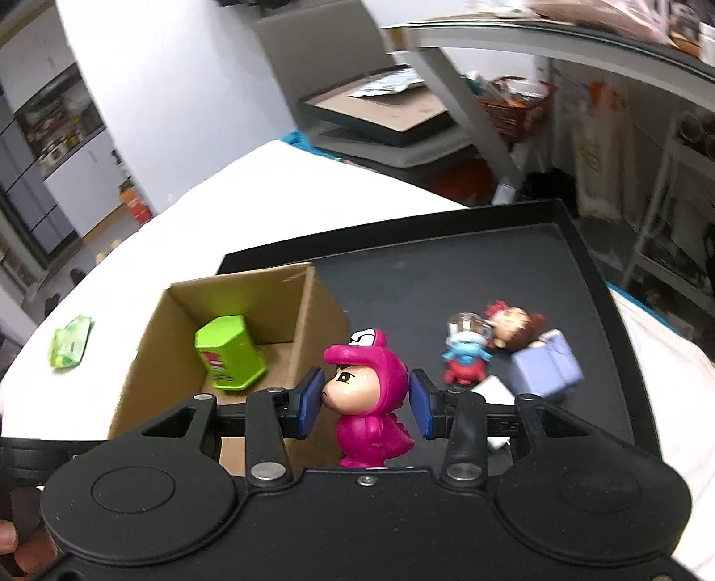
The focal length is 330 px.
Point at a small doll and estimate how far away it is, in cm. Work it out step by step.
Position in the image: (368, 386)
Edge pixels: (324, 403), (406, 395)
Apparent size = sqrt((406 - 324)**2 + (403 - 395)**2) = 82 px
Actual size ~ 3.1 cm
Depth = focal length * actual size / apparent size = 330 * 3.1 / 82 = 12.5 cm
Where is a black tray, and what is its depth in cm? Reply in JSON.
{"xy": [398, 277], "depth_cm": 32.7}
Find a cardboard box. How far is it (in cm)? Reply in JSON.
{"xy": [279, 330], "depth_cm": 28.2}
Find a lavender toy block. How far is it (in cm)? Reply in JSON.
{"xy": [544, 368], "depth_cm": 19.4}
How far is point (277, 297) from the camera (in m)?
0.251
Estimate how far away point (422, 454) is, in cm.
21.6
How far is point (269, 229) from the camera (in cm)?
45.1
